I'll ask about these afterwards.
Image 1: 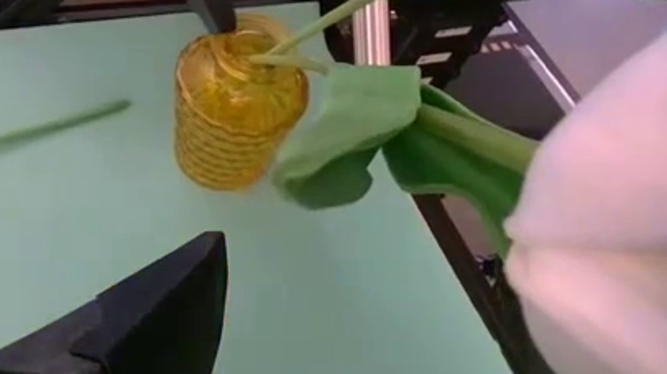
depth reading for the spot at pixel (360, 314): 12.6 inches
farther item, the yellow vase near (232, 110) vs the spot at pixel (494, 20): The spot at pixel (494, 20)
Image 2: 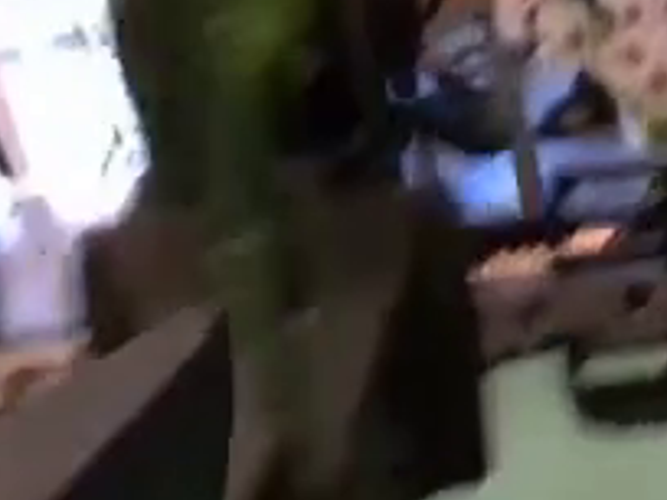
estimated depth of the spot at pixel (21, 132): 158.0 inches
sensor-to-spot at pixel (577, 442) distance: 24.1 inches
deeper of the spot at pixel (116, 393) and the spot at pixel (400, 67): The spot at pixel (400, 67)
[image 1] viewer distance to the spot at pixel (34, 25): 12.7 inches
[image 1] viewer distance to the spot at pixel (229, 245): 12.3 inches
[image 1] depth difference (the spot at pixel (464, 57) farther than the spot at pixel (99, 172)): 11.5 inches
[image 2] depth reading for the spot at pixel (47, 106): 162.9 inches
